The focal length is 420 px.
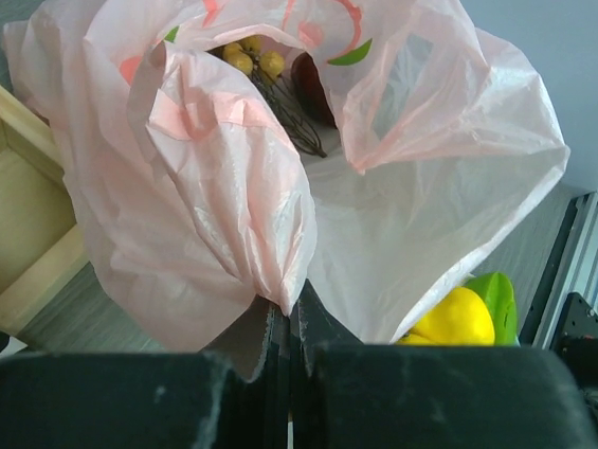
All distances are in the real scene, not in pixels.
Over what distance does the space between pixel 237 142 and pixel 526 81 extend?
20.5 centimetres

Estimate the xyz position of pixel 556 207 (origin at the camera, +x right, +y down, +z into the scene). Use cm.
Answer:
(39.0, -2.6, 62.6)

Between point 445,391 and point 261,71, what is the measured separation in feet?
1.303

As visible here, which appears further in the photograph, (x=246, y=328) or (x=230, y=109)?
(x=230, y=109)

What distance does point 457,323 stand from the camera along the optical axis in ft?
1.237

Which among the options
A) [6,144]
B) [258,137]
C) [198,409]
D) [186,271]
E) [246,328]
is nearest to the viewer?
[198,409]

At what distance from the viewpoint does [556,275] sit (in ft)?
1.919

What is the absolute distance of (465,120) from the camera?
0.249 meters

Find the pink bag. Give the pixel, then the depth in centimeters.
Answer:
(201, 189), 12.9 centimeters

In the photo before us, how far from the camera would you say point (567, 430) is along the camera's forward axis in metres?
0.030

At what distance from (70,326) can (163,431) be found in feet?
1.022

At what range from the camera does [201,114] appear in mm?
131

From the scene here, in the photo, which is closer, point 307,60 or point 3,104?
point 3,104

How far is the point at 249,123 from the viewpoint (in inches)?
4.96

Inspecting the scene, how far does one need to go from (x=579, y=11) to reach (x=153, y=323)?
646 millimetres

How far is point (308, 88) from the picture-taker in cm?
42.7

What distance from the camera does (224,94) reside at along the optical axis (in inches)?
5.06

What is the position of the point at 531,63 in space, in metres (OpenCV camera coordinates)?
(0.340, -0.235, 0.606)
